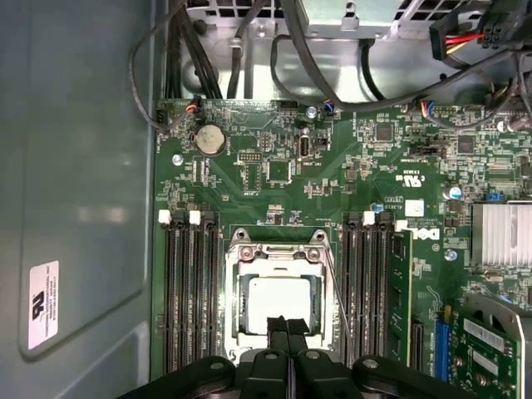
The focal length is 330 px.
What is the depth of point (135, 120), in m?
0.207
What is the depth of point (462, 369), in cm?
20.4
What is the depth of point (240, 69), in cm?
25.0
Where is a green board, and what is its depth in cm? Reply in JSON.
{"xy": [386, 158], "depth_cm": 23.2}
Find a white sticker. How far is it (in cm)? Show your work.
Position in the image: (43, 316)
Edges: (42, 342), (44, 264)
Span in the image = √((44 − 42)² + (342 − 264)²) = 78 px
Real span ≈ 3.0 cm
Depth = focal length × real span / span in the image = 330 × 3.0 / 78 = 12.7 cm
